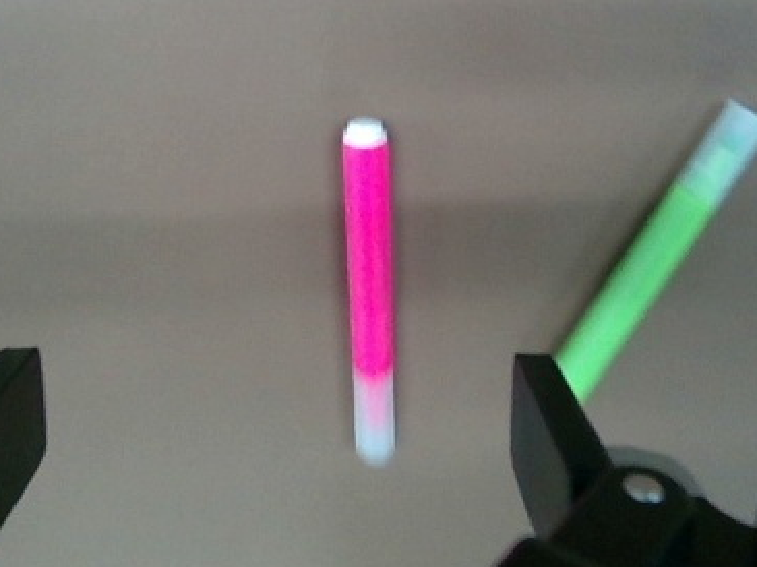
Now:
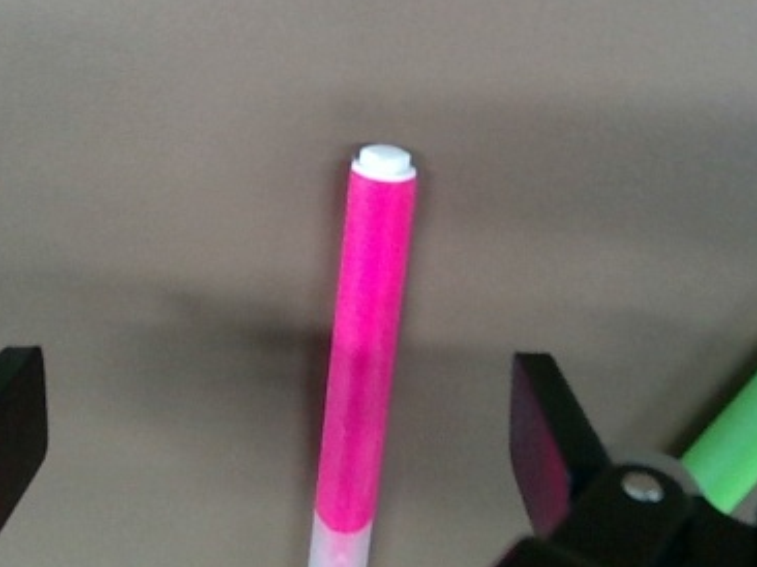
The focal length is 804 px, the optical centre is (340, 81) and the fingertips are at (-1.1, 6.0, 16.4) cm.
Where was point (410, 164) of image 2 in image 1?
[382, 130]
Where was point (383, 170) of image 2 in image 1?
[365, 138]
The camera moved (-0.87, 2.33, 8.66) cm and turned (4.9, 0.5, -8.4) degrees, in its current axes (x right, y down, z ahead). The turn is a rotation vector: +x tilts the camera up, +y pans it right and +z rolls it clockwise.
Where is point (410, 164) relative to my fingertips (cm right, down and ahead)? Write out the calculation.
In image 1: (382, 130)
Lens distortion: small
With the camera's turn undone = (382, 130) rotated by (-4.9, -0.5, 8.4) degrees = (363, 204)
Disparity in x = 363 - 410 = -47 px
Pixels from centre = 363 - 340 = 23 px
Depth = (focal length * move right - pixels from centre * move ahead) / disparity = (804 * (-0.87) - 23 * 8.66) / (-47) = (-699.48 - 199.18) / (-47) = -898.66 / (-47) = 19.1 cm
Right of the camera = (x - centre x) * depth / focal length = (410 - 340) * 19.1 / 804 = 1.7 cm
Down from the camera = (y - centre y) * depth / focal length = (164 - 81) * 19.1 / 804 = 2.0 cm
Offset = (right, down, depth) - fingertips = (1.7, 2.0, 19.1) - (-1.1, 6.0, 16.4) = (2.8, -4.0, 2.7) cm
Between the fingers? no
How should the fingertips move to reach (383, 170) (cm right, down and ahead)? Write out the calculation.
In image 1: (365, 138)
Lens distortion: small
With the camera's turn undone = (365, 138) rotated by (-4.9, -0.5, 8.4) degrees = (344, 210)
Disparity in y = 210 - 170 = 40 px
Pixels from centre = 210 - 81 = 129 px
Depth = (focal length * move down - pixels from centre * move ahead) / disparity = (804 * 2.33 - 129 * 8.66) / 40 = (1873.32 - 1117.14) / 40 = 756.18 / 40 = 18.9 cm
Right of the camera = (x - centre x) * depth / focal length = (383 - 340) * 18.9 / 804 = 1.0 cm
Down from the camera = (y - centre y) * depth / focal length = (170 - 81) * 18.9 / 804 = 2.1 cm
Offset = (right, down, depth) - fingertips = (1.0, 2.1, 18.9) - (-1.1, 6.0, 16.4) = (2.1, -3.9, 2.5) cm
Between the fingers? no
